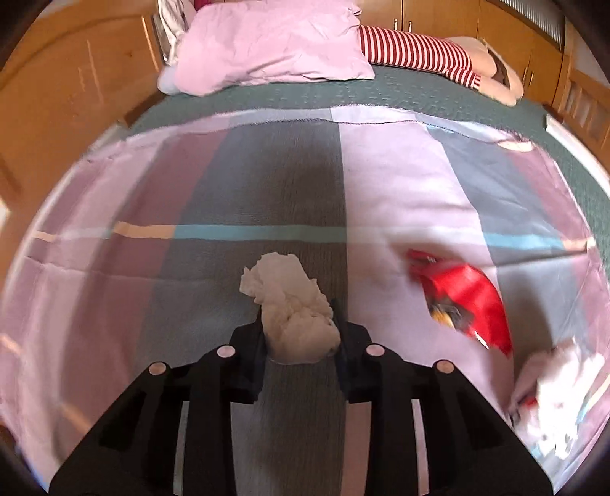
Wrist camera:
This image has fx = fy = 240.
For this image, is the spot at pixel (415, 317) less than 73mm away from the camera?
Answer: No.
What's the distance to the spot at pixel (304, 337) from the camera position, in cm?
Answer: That's 8.7cm.
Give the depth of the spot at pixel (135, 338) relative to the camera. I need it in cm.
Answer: Depth: 13.9cm.
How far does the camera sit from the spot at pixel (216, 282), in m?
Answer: 0.165m, roughly.
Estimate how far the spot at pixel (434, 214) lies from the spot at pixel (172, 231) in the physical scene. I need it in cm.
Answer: roughly 24.1cm
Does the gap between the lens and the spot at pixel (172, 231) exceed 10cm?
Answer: Yes.
